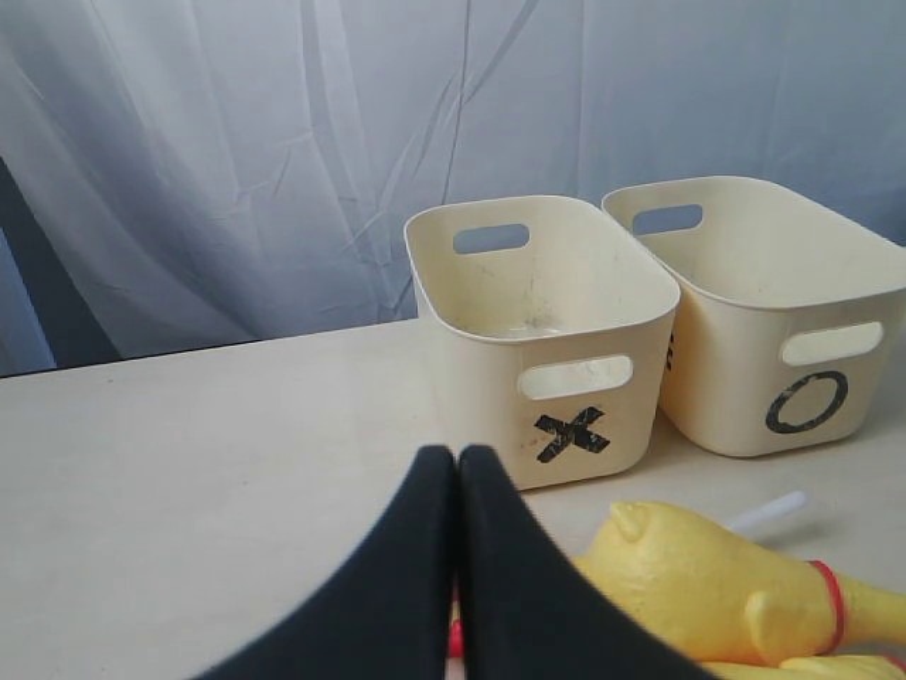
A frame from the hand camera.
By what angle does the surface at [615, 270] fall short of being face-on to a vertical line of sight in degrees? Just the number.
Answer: 85
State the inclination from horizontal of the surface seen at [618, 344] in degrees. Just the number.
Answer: 86
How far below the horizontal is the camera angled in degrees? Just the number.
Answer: 32
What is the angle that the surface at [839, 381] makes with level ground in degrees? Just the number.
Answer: 85
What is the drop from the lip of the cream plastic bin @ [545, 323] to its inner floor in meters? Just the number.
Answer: 0.137
